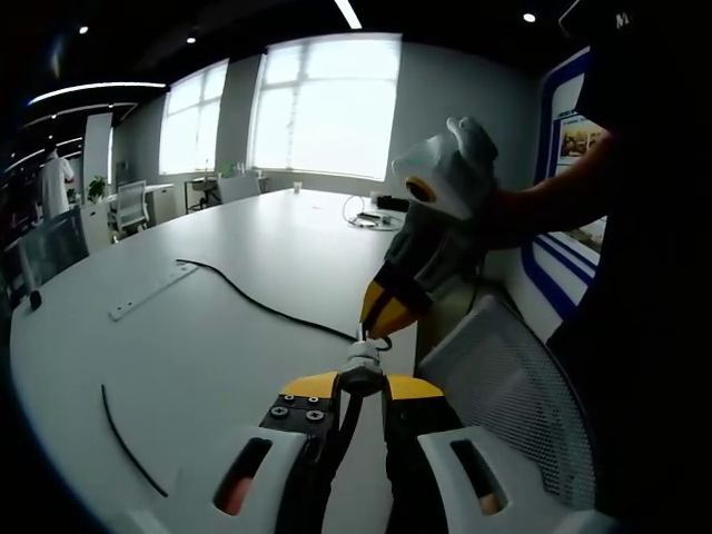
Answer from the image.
> Which is nearer in depth, the surface at [233, 240] or the surface at [258, 100]?
The surface at [233, 240]
> Which one is farther, camera-wise: the surface at [445, 156] or the surface at [290, 115]?
The surface at [290, 115]
> Find the difference in distance from the camera, the surface at [330, 210] versus the surface at [374, 280]. Use feet. A rough figure will do. Say it as you would aloud.
Four feet
> Distance, the surface at [330, 210] to the surface at [233, 240], in feet? A rough figure will do. Say it as you would aloud.
Two feet
> Depth estimate for the surface at [333, 68], please. Use feet. A rough figure will do. Say it as you would aloud.
Six feet
